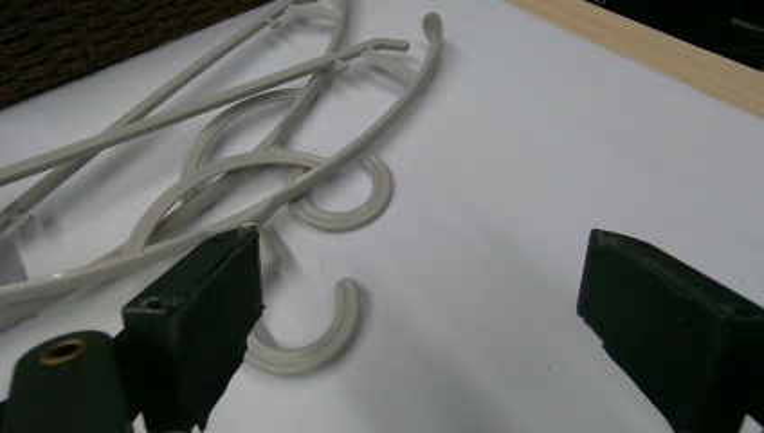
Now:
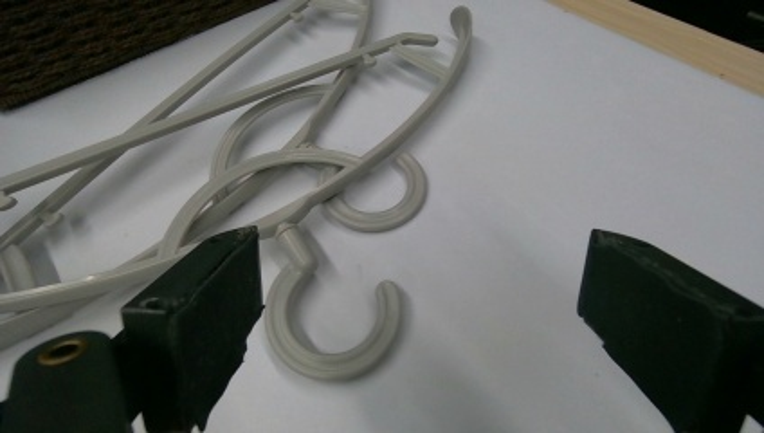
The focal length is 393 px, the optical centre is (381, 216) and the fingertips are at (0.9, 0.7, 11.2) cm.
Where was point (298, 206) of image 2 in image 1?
[263, 206]
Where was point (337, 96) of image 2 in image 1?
[309, 99]
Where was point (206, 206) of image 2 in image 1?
[174, 206]
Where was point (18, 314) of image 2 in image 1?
out of view
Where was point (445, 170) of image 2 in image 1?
[413, 171]
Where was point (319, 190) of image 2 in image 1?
[286, 190]
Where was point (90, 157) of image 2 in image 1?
[66, 157]
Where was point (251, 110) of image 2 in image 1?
[223, 114]
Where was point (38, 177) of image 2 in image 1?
[12, 177]
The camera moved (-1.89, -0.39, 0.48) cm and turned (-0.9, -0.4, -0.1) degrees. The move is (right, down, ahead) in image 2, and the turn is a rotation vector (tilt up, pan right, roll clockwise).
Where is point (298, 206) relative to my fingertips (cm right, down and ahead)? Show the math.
Match in image 1: (263, 206)
Lens distortion: small
Without the rotation = (263, 206) rotated by (0.9, 0.4, 0.1) degrees = (266, 200)
Shift in x = 266 - 298 = -32 px
Pixels from centre = 266 - 381 = -115 px
Depth = (focal length * move right - pixels from centre * move ahead) / shift = (393 * (-1.89) - (-115) * 0.48) / (-32) = (-742.77 - (-55.2)) / (-32) = -687.57 / (-32) = 21.5 cm
Right of the camera = (x - centre x) * depth / focal length = (298 - 381) * 21.5 / 393 = -4.5 cm
Down from the camera = (y - centre y) * depth / focal length = (206 - 216) * 21.5 / 393 = -0.5 cm
From the fingertips = (right, down, depth) - fingertips = (-4.5, -0.5, 21.5) - (0.9, 0.7, 11.2) = (-5.4, -1.2, 10.3) cm
If I closed now, would that point be between the fingertips? no
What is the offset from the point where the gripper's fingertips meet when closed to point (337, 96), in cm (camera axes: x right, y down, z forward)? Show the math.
Match in image 1: (309, 99)
Lens distortion: small
Without the rotation = (309, 99) rotated by (0.9, 0.4, 0.1) degrees = (312, 92)
Shift in x = 312 - 337 = -25 px
Pixels from centre = 312 - 381 = -69 px
Depth = (focal length * move right - pixels from centre * move ahead) / shift = (393 * (-1.89) - (-69) * 0.48) / (-25) = (-742.77 - (-33.12)) / (-25) = -709.65 / (-25) = 28.4 cm
Right of the camera = (x - centre x) * depth / focal length = (337 - 381) * 28.4 / 393 = -3.2 cm
Down from the camera = (y - centre y) * depth / focal length = (96 - 216) * 28.4 / 393 = -8.7 cm
From the fingertips = (right, down, depth) - fingertips = (-3.2, -8.7, 28.4) - (0.9, 0.7, 11.2) = (-4.1, -9.4, 17.2) cm
If I closed now, would that point be between the fingertips? no
